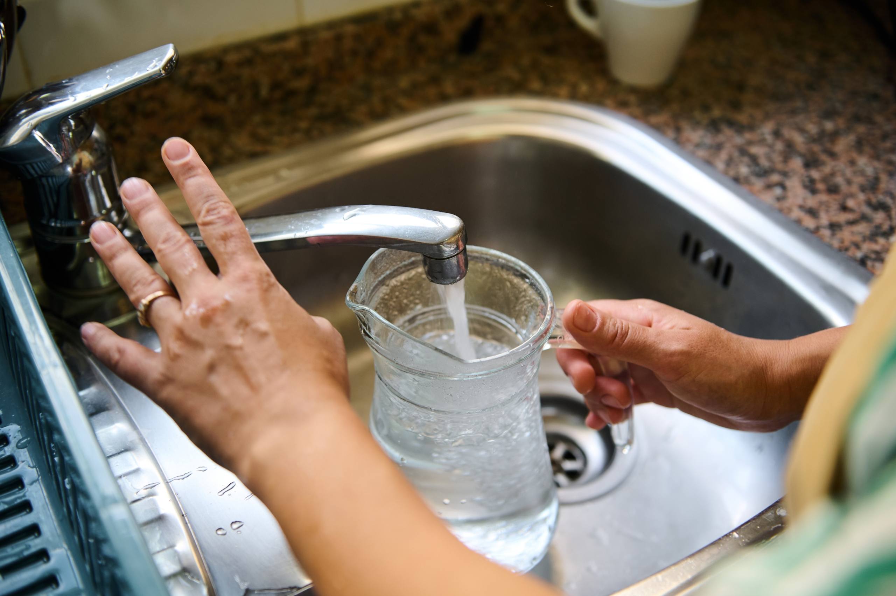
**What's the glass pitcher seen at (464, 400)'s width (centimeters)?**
11.4 cm

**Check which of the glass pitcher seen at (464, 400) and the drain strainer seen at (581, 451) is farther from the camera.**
the drain strainer

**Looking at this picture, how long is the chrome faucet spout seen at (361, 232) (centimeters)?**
16.4 cm

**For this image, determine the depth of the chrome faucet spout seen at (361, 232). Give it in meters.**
0.557 m

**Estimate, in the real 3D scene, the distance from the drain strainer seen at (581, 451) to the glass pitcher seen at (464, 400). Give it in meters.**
0.234 m

